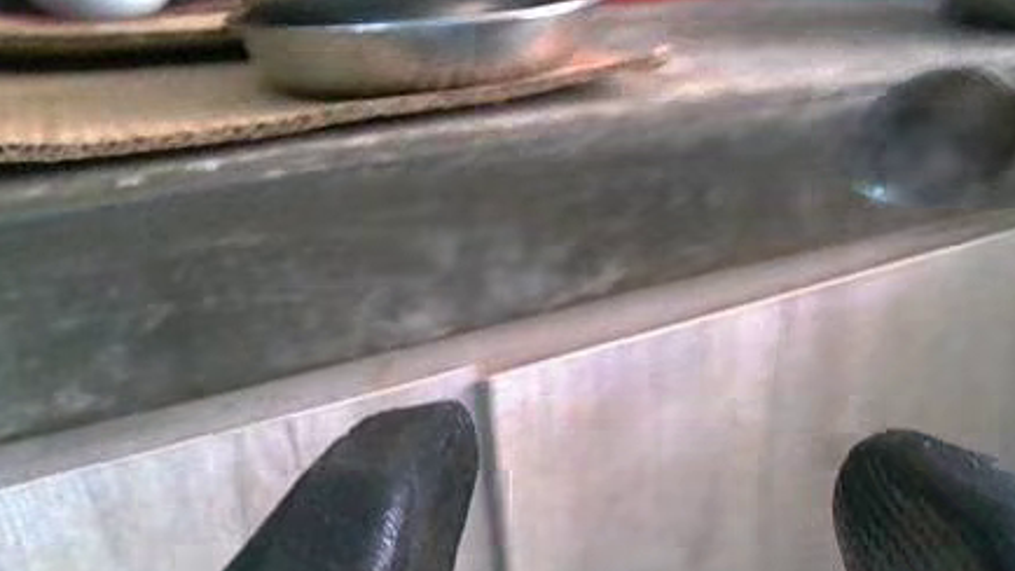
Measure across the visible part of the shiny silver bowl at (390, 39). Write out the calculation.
True size ~ 13.6 cm
Opposite edges: (249, 53), (582, 21)
Size in pixels = sqrt((582 - 249)**2 + (53 - 21)**2) = 335 px
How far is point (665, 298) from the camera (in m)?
0.42
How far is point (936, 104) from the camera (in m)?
0.45
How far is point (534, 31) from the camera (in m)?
0.38
